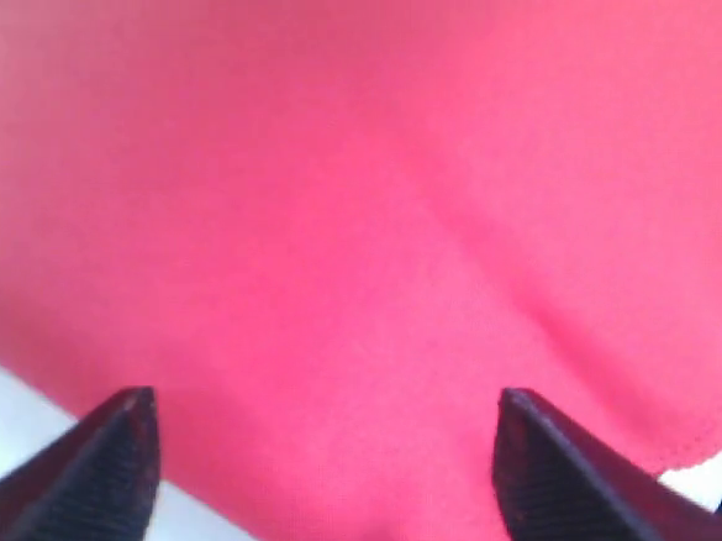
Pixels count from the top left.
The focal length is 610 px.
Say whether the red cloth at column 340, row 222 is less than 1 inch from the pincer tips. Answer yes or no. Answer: no
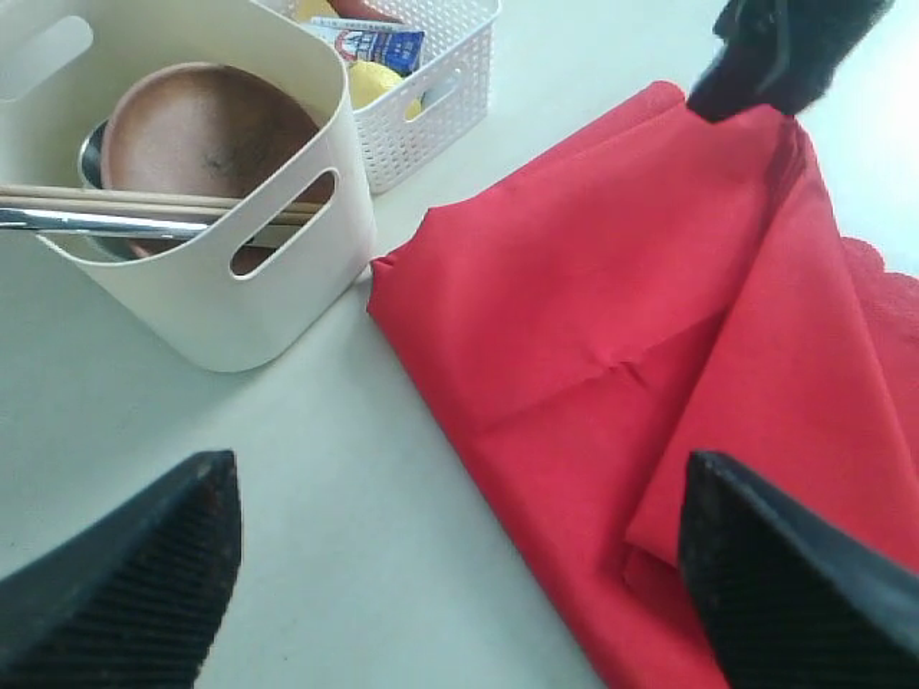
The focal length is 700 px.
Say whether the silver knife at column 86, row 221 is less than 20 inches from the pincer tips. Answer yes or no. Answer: yes
